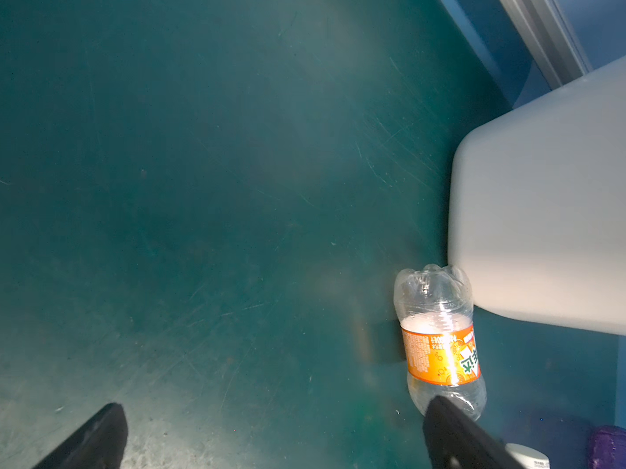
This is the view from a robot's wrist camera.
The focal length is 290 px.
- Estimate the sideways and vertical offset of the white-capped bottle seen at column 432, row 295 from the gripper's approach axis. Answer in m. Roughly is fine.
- The gripper should go 0.14 metres to the right and 0.06 metres down.
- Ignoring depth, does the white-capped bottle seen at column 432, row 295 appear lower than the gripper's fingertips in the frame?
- No.
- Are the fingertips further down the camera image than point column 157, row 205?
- Yes.
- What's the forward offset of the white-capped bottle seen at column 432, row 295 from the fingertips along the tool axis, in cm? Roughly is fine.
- Around 13 centimetres to go.
